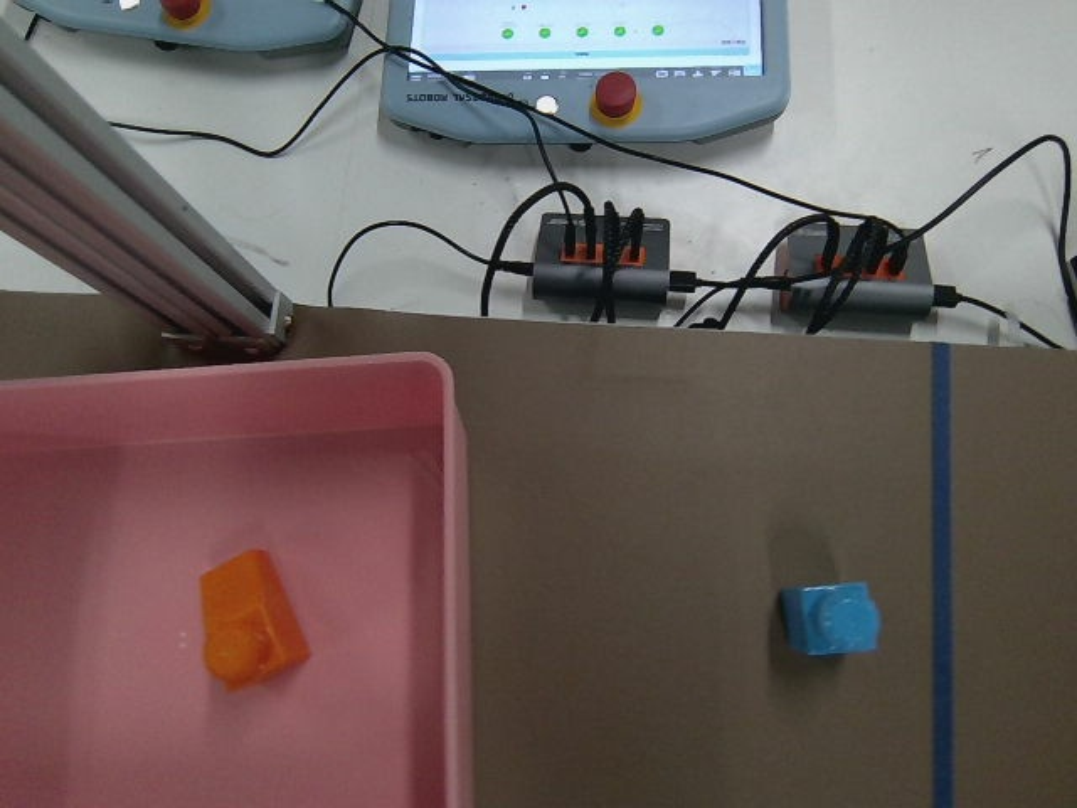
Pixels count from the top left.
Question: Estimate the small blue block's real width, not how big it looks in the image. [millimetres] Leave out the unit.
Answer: 30

